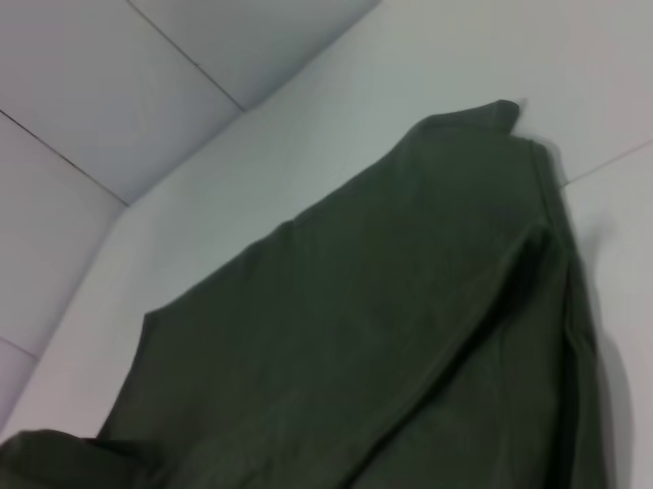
- what is distance of point (148, 283) to the camera
[cm] Answer in JSON.
- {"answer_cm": 87.2}
- How far does the camera sit from point (54, 221) in cm? Answer in JSON.
- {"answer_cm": 115.7}
- Q: distance between point (34, 50) and point (637, 401) in cm? Answer in JSON.
- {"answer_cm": 106.2}
- How far back from the lens is point (116, 220) in cm? Answer in JSON.
- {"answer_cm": 126.0}
- Estimate how far point (148, 283) lies from point (116, 220) in the physical scene. [cm] Answer in JSON.
- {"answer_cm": 44.0}
